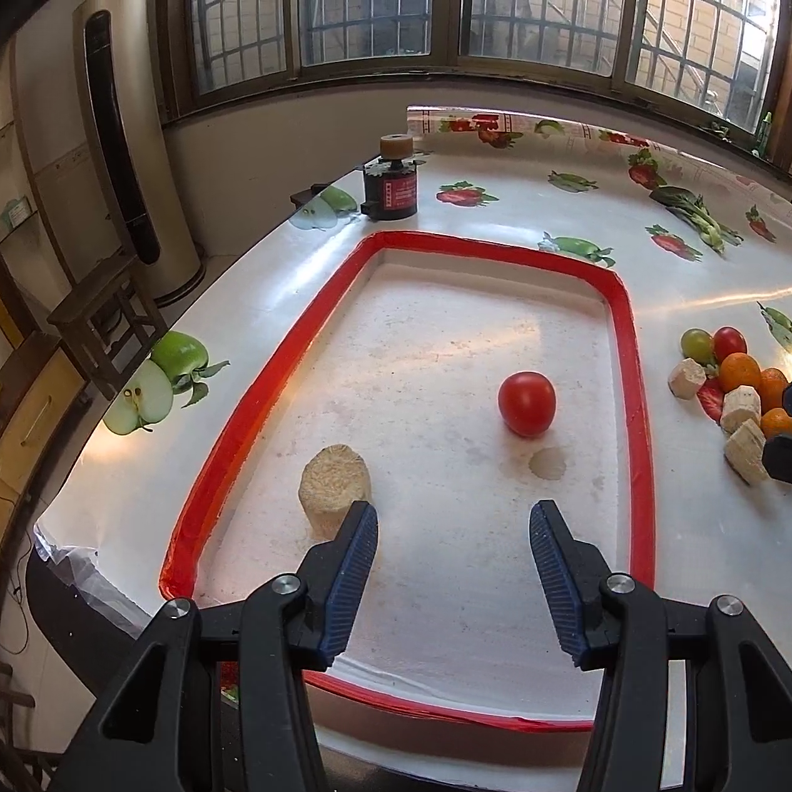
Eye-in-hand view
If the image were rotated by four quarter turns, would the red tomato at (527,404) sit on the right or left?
right
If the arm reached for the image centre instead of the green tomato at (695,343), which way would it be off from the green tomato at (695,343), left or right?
left
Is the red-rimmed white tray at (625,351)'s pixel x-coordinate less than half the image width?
no
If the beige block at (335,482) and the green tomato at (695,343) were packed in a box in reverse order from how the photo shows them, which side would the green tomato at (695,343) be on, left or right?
left
